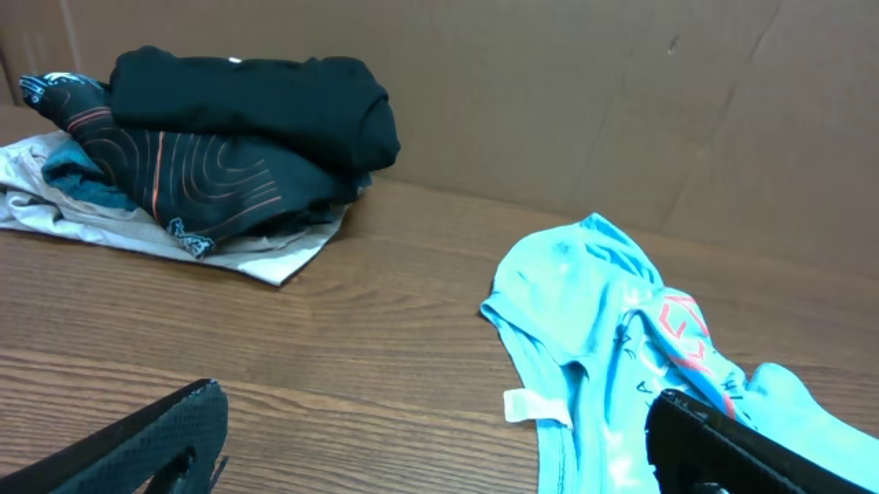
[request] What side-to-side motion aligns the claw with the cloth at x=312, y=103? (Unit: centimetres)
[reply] left: 11.1
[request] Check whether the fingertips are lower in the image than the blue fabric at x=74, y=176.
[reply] yes
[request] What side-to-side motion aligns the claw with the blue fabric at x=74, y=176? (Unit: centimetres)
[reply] left: 28.9
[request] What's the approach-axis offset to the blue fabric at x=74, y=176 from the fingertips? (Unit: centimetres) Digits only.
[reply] 26.7
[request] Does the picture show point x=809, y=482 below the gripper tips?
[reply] yes
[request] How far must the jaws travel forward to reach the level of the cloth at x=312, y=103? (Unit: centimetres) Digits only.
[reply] 33.1
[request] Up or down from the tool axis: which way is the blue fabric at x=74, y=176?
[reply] down
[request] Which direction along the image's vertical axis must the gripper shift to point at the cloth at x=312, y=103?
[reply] up
